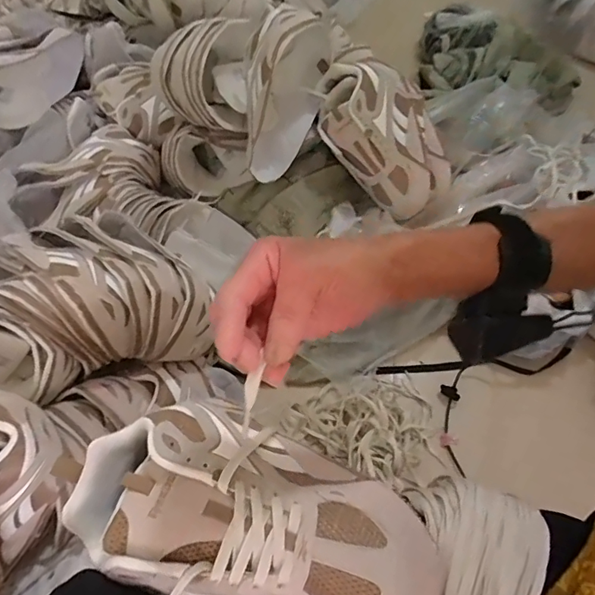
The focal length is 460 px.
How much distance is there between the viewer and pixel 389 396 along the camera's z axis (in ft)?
2.573

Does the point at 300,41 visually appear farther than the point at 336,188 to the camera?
No

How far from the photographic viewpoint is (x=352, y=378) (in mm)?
800

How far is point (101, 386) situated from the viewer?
0.651 m

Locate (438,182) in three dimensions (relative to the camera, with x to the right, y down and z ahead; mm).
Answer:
(248, -202, 808)

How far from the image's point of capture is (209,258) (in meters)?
0.823

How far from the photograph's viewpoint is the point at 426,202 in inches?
31.57

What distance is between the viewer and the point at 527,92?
91.4cm

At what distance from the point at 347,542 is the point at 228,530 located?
3.24 inches

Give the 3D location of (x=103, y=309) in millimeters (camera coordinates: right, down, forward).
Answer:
(-248, 15, 586)

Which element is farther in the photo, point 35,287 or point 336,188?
point 336,188

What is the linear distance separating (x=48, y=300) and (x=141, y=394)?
192mm

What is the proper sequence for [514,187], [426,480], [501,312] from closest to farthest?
[501,312]
[426,480]
[514,187]

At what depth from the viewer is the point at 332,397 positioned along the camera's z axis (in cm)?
78.8

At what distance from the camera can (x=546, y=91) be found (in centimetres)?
122.9

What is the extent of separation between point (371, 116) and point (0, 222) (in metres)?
0.618

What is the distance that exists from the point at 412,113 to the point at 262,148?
25.0 centimetres

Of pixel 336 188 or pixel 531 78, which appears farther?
pixel 531 78

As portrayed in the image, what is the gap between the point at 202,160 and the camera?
37.21 inches

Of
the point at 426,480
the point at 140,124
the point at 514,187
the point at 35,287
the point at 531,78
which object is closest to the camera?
the point at 35,287

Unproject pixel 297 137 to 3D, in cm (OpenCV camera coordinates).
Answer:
(-0.1, -27.3, 78.0)

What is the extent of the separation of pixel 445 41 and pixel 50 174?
1045mm

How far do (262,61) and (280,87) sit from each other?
0.114m
